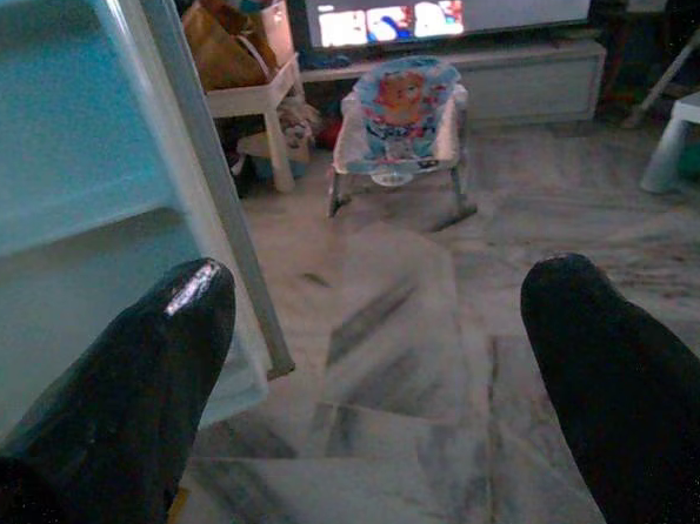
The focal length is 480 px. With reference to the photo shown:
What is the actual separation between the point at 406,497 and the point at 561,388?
0.842 meters

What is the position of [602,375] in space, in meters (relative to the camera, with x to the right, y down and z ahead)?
(0.040, 0.018, 0.076)

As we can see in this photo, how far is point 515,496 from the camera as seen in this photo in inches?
32.02

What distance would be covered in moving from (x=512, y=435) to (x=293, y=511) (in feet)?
1.390

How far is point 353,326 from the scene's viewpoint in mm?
1168

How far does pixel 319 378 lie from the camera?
3.444ft

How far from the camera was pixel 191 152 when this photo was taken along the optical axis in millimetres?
486

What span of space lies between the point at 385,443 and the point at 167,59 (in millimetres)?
751

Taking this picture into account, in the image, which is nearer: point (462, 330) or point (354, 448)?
point (354, 448)

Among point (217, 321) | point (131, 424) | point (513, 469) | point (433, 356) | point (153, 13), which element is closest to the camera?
point (131, 424)

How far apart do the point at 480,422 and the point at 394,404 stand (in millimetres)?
170

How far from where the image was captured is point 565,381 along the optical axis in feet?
0.282

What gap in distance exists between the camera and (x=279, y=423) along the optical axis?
971mm

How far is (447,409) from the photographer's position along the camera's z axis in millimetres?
953

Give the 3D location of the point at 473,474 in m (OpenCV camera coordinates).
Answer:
(0.219, 0.377, 0.848)

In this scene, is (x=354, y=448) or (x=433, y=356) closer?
(x=354, y=448)

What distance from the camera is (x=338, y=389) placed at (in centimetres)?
102.1

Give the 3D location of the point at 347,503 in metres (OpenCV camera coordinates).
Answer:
(-0.004, 0.425, 0.837)

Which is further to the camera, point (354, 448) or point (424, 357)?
point (424, 357)

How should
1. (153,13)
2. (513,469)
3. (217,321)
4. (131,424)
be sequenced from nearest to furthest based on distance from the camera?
(131,424)
(217,321)
(153,13)
(513,469)

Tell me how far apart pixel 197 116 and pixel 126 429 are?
0.470m

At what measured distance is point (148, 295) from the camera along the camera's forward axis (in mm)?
79

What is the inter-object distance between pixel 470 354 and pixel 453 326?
0.306ft
